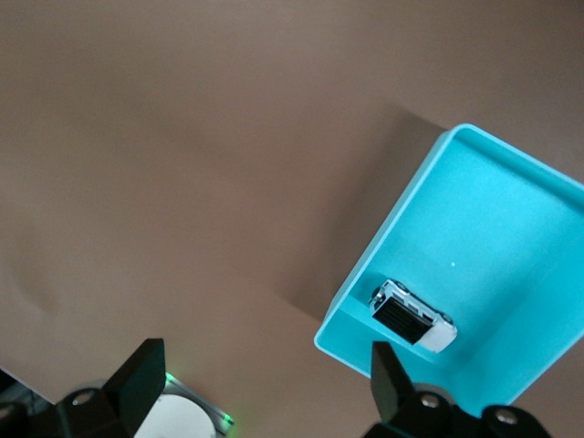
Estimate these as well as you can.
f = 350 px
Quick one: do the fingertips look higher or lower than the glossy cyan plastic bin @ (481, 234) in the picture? lower
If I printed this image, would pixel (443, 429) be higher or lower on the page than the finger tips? lower
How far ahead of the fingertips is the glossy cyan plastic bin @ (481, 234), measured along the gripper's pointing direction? 30.9 centimeters
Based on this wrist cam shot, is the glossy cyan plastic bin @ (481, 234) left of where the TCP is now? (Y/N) N
